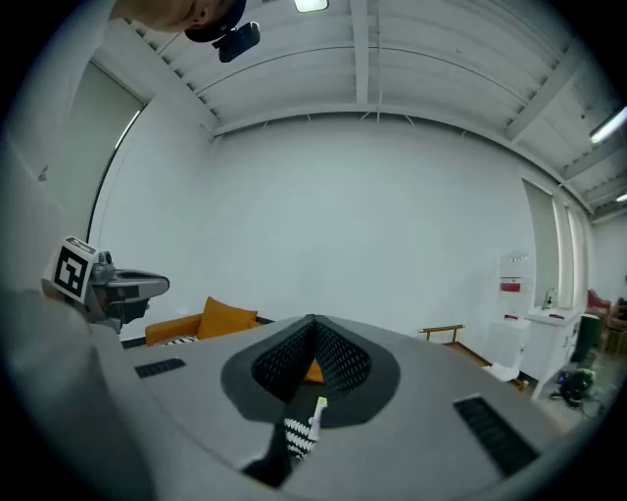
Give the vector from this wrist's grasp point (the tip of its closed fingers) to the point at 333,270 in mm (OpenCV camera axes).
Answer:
(148, 136, 1017)

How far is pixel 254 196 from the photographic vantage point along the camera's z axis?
1352mm

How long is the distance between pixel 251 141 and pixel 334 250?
1.66 metres

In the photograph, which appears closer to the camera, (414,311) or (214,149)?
(414,311)

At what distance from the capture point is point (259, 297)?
1.17m

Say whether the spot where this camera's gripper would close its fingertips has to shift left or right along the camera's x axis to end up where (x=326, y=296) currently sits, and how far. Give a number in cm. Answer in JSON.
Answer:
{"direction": "right", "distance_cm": 9.5}

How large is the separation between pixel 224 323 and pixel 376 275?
1.24 metres

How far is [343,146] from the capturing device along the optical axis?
4.234 feet

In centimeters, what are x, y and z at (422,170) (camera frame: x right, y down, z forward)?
(100.7, -70.7, 112.3)

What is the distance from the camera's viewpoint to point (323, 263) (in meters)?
1.14

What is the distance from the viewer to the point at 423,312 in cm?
95.4

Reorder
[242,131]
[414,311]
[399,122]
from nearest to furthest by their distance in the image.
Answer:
[414,311]
[399,122]
[242,131]

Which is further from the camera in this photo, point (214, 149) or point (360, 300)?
point (214, 149)

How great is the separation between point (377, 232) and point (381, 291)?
1.494ft

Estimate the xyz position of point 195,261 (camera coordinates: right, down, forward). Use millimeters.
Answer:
(-1279, 169, 1328)

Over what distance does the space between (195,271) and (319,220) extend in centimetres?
139.0

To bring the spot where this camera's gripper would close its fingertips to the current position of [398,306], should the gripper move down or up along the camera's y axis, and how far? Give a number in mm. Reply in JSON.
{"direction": "down", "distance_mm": 412}

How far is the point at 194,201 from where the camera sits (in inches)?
56.53

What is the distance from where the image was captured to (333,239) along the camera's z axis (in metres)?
1.16

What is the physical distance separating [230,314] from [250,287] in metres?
0.28

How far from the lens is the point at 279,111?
127.0 centimetres

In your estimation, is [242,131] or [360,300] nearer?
[360,300]

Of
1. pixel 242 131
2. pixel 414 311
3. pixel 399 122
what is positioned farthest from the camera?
pixel 242 131

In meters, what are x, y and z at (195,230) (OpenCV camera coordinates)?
(-1.349, -0.175, 1.400)

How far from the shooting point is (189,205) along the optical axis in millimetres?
1382

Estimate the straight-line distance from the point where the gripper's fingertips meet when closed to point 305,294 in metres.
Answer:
1.07

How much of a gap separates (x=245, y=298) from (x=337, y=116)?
213.2cm
